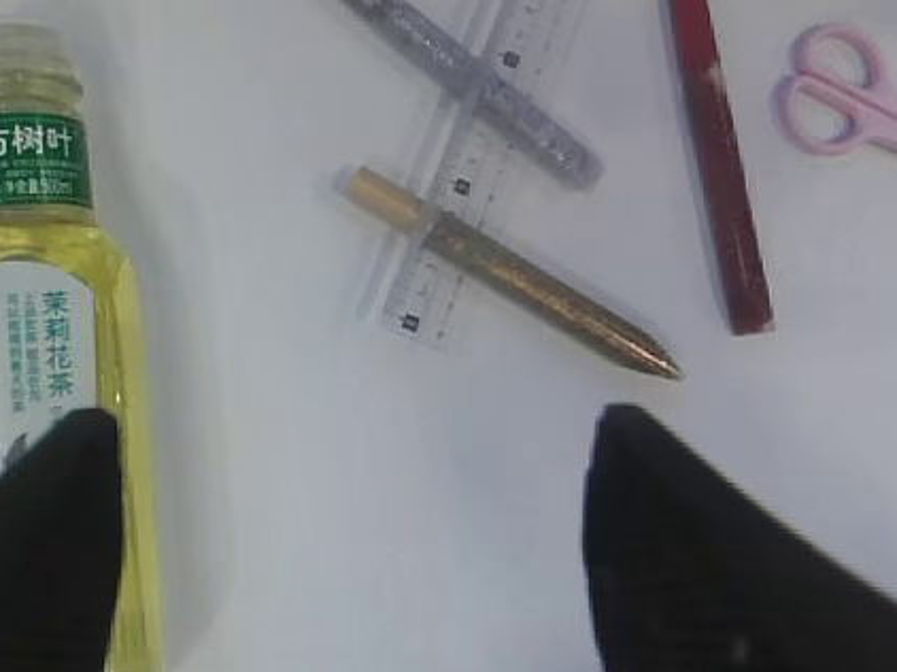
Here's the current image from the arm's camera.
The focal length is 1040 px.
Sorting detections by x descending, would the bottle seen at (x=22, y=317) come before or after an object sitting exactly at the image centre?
after

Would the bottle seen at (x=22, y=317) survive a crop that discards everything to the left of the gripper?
no

